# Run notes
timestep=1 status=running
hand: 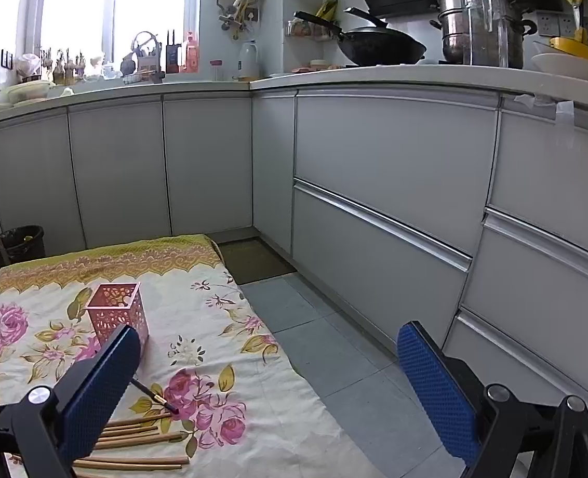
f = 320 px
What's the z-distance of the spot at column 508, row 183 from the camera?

18.7 in

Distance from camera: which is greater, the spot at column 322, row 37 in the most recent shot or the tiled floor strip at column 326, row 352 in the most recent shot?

the spot at column 322, row 37 in the most recent shot

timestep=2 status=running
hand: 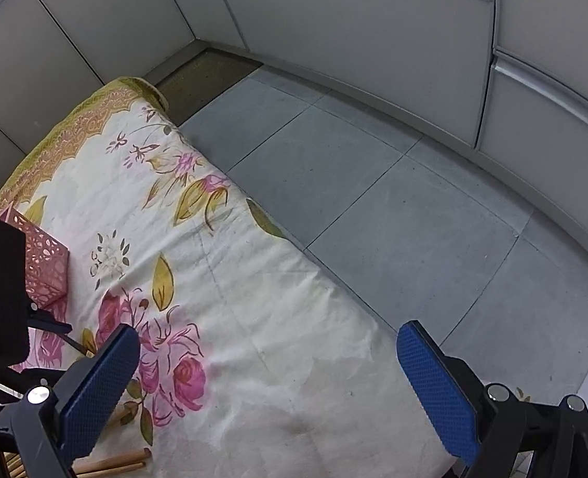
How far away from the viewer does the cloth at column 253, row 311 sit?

8.7 in

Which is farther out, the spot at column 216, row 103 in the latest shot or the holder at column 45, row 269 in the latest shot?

the spot at column 216, row 103 in the latest shot

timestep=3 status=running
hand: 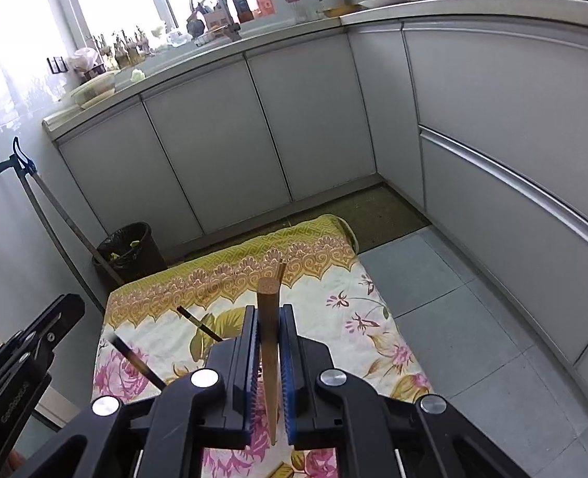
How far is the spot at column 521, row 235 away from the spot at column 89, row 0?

85.6 in

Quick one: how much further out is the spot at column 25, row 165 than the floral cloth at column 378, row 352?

5.6 in

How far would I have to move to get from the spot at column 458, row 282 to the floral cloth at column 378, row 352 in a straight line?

22.7 in

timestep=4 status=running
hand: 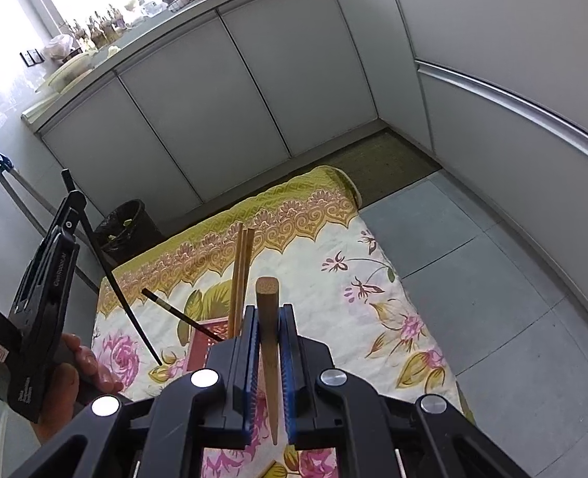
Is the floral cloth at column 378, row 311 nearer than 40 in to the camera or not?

yes

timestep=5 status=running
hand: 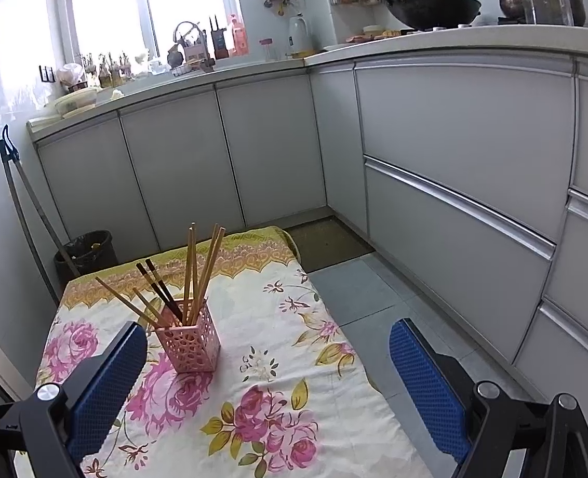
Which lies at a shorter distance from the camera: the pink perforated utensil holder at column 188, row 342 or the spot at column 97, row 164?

the pink perforated utensil holder at column 188, row 342

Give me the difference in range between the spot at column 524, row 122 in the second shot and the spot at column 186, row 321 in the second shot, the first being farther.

5.2 in

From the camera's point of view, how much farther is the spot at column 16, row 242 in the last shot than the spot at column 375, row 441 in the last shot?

16.4 in

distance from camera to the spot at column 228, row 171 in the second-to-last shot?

47.3 in

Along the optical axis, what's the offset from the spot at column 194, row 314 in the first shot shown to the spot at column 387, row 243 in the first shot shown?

9.6 in

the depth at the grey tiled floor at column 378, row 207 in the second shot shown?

23.6 in

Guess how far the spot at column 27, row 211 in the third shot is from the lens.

28.0 in

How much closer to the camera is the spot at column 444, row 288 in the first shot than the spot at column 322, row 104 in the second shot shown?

5.2 in

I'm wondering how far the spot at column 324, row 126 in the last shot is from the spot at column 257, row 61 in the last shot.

27.9 in

